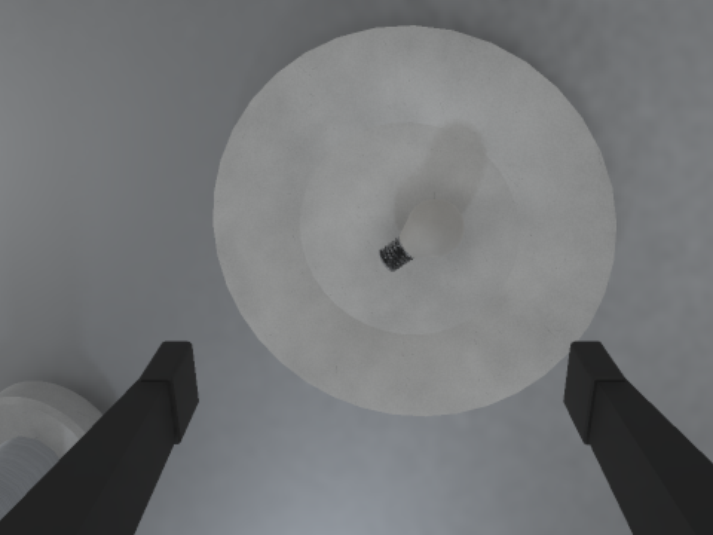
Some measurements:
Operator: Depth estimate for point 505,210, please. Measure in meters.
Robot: 0.27
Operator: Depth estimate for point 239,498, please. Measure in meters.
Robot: 0.37
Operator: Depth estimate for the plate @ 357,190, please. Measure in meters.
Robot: 0.28
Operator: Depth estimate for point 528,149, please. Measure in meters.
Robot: 0.26
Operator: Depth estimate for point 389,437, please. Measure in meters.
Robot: 0.33
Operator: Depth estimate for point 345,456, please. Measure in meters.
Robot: 0.34
